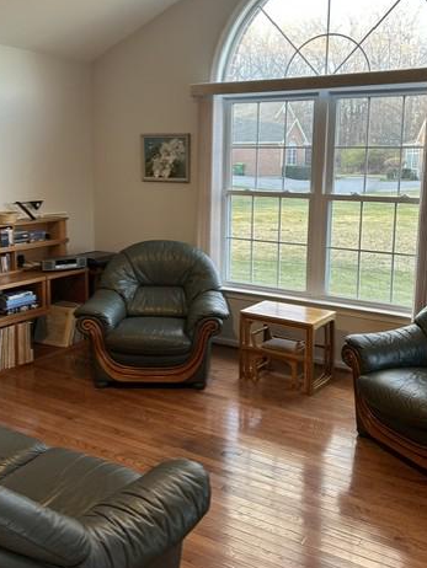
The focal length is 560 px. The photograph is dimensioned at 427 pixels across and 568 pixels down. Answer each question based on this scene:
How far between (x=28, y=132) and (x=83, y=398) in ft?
8.08

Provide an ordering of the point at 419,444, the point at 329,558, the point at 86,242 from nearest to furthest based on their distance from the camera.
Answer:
the point at 329,558 → the point at 419,444 → the point at 86,242

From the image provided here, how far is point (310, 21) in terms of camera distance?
4434 mm

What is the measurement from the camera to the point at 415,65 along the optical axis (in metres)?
4.07

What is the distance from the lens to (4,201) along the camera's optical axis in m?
4.84

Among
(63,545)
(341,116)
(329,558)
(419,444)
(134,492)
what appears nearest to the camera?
(63,545)

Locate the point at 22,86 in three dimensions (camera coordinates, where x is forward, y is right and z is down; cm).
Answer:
(484, -168, -174)

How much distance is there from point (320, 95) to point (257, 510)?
10.4ft

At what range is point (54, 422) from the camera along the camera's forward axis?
3.73 m

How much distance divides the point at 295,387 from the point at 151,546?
261cm

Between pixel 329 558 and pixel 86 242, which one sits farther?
pixel 86 242

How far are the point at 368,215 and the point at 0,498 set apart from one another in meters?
3.66

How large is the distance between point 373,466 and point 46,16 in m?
4.08

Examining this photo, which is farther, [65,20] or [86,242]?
[86,242]

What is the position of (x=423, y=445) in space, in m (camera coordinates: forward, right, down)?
(3.06, 1.13, 0.86)

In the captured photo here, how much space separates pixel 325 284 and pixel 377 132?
1.33m

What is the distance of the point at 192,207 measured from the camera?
519 cm

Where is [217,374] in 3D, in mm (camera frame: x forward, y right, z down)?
(4578, 31, 721)

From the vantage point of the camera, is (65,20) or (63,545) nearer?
(63,545)

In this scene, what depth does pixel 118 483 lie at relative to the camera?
222 cm

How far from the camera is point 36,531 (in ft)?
4.98

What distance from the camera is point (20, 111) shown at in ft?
15.9

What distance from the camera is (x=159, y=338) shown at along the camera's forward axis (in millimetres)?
4145
